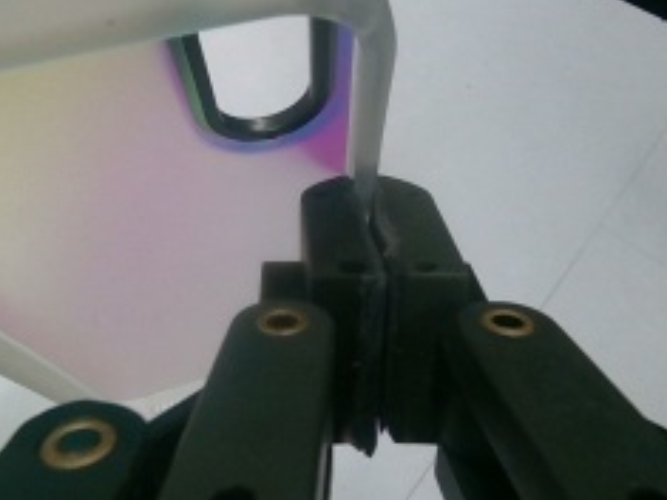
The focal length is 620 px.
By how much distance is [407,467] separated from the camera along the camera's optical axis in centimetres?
27.8

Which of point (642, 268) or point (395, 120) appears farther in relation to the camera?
point (395, 120)

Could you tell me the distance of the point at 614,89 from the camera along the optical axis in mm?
460

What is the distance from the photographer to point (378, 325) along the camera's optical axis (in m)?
0.091

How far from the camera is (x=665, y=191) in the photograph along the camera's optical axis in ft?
1.328

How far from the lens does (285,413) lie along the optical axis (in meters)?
0.064

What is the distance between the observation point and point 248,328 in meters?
0.078

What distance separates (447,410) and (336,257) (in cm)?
2.7

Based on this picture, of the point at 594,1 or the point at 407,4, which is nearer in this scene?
the point at 407,4

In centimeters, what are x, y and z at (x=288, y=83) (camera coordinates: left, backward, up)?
(3.1, -42.2, 11.1)

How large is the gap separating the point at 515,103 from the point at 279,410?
0.412 meters

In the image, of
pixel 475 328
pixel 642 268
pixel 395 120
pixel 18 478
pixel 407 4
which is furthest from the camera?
pixel 407 4

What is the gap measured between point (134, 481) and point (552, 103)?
0.439m

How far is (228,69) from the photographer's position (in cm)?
42.2

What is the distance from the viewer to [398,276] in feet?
0.287

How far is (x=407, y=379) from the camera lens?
0.297 feet

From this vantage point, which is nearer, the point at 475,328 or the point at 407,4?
the point at 475,328

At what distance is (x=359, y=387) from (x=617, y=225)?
338 millimetres

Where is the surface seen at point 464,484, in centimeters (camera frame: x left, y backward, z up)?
(-1.7, -8.1, -3.1)

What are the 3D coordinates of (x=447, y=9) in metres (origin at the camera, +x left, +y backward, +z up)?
(-0.088, -0.493, 0.187)

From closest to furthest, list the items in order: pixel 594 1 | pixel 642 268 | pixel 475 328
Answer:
pixel 475 328 → pixel 642 268 → pixel 594 1

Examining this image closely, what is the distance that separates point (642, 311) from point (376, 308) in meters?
0.307
